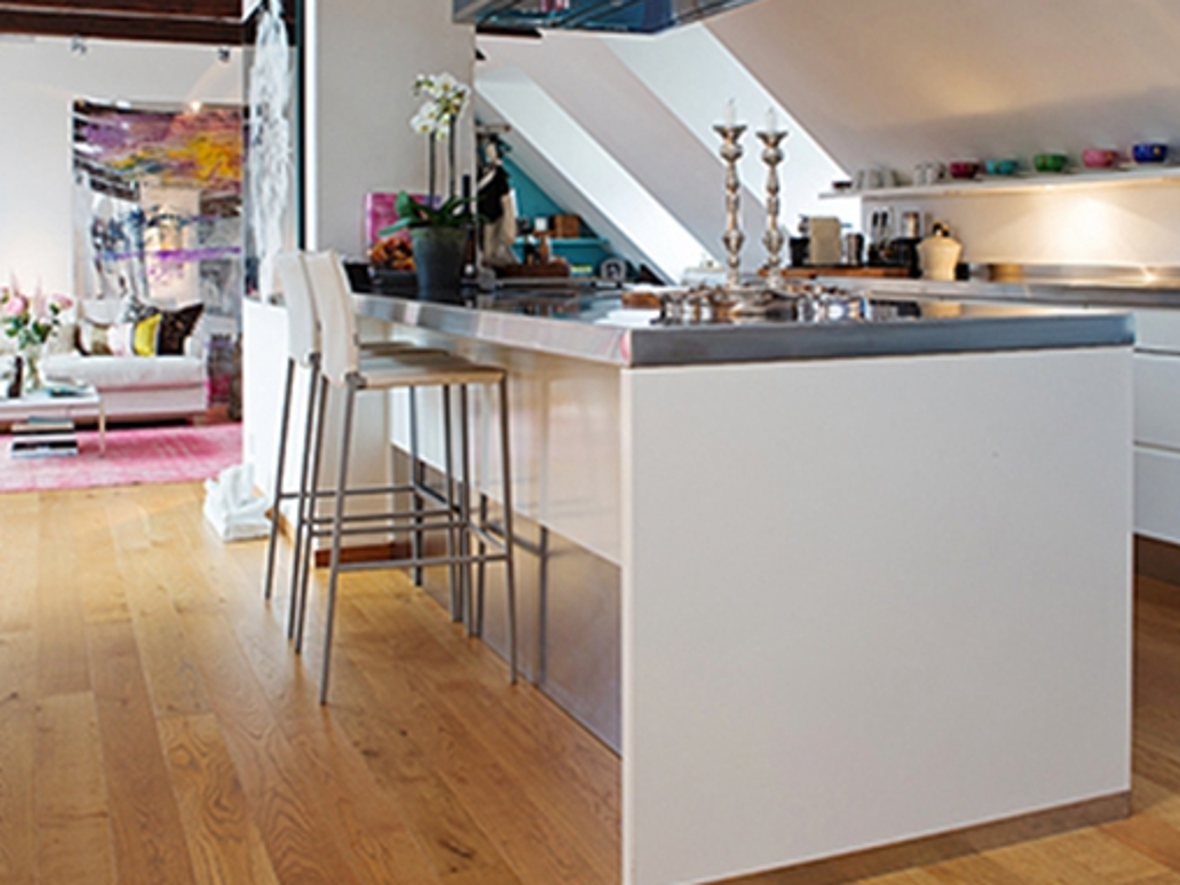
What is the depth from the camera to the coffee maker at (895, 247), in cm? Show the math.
Opposite edges: (905, 210), (905, 276)
Actual size parallel to the image plane ≈ 33.1 cm
Size in the image = 276 − 210 = 66 px
Focal length ≈ 1320 px
Distance = focal length × actual size ÷ size in the image = 1320 × 33.1 ÷ 66 = 662.0 cm
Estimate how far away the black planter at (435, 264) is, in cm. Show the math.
Opposite edges: (440, 225), (440, 302)
Actual size parallel to the image plane ≈ 22.9 cm
Size in the image = 302 − 225 = 77 px
Distance = focal length × actual size ÷ size in the image = 1320 × 22.9 ÷ 77 = 392.6 cm
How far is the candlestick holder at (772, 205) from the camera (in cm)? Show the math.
Opposite edges: (771, 122), (771, 287)
Actual size parallel to the image plane ≈ 34.2 cm
Size in the image = 287 − 122 = 165 px
Distance = focal length × actual size ÷ size in the image = 1320 × 34.2 ÷ 165 = 273.6 cm
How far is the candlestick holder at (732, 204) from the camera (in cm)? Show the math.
Opposite edges: (730, 119), (730, 289)
Actual size parallel to the image plane ≈ 34.1 cm
Size in the image = 289 − 119 = 170 px
Distance = focal length × actual size ÷ size in the image = 1320 × 34.1 ÷ 170 = 264.8 cm
